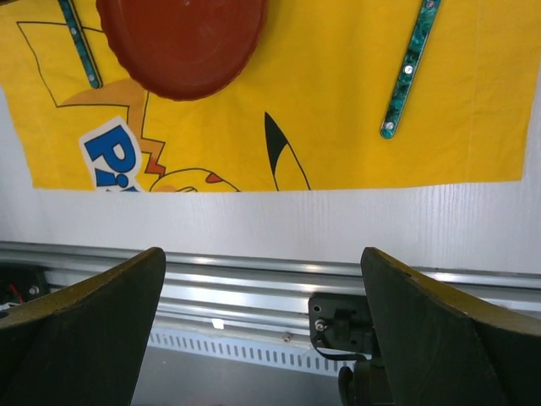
Between pixel (16,38) and pixel (429,205), what's closest to the camera? -> Pixel (429,205).
Could you estimate how far the bare table strip near (296,220) is from the camera in cm? -> 35 cm.
i need the depth for pixel (243,205)
I need it in cm. -> 36 cm.
So is pixel (154,153) further from the camera than 70 cm, would you say? -> No.
So how far away from us is pixel (279,244) in this picture in cm? -> 37 cm.
